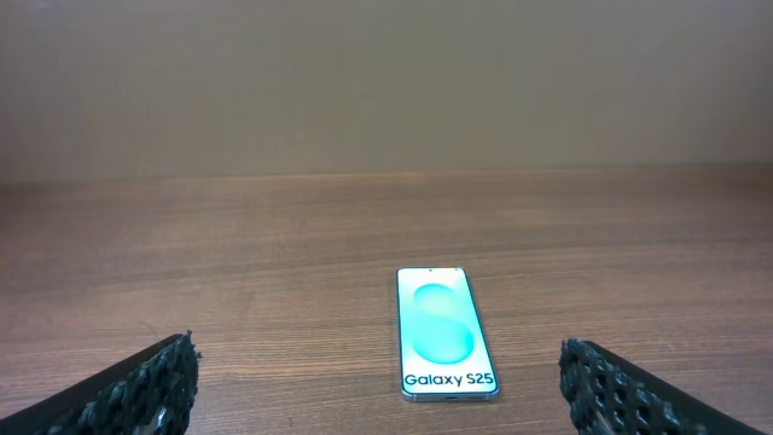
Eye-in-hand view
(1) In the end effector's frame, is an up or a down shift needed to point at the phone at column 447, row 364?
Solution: Down
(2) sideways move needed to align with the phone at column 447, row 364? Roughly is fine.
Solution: Right: 5 centimetres
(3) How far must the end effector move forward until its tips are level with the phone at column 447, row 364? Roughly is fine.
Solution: 15 centimetres
